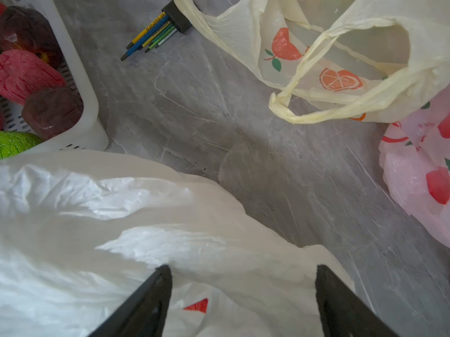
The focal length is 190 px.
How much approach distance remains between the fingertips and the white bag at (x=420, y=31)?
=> approximately 12.6 centimeters
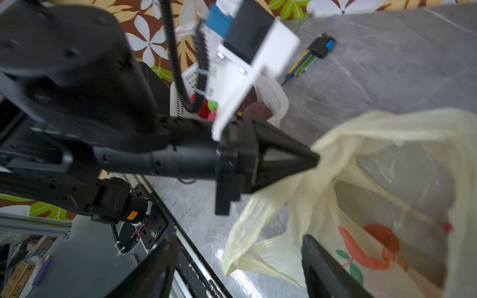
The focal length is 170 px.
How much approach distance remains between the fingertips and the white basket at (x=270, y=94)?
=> approximately 30.9 centimeters
